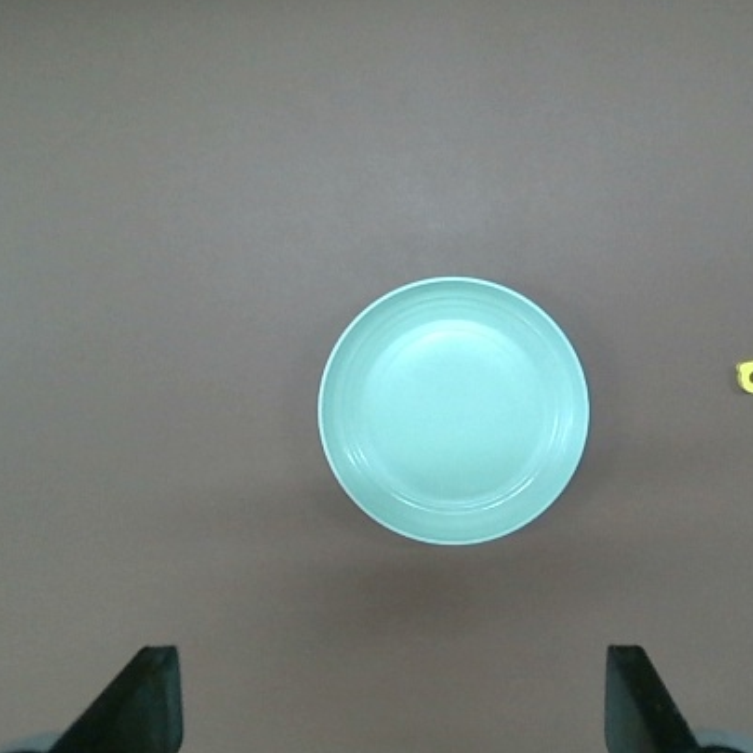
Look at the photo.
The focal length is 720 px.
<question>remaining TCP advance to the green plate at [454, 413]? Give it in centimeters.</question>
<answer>38.4 cm or so.</answer>
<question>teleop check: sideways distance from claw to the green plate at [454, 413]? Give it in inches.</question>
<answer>Approximately 0.8 in to the right.</answer>
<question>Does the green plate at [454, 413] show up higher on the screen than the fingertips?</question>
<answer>Yes.</answer>
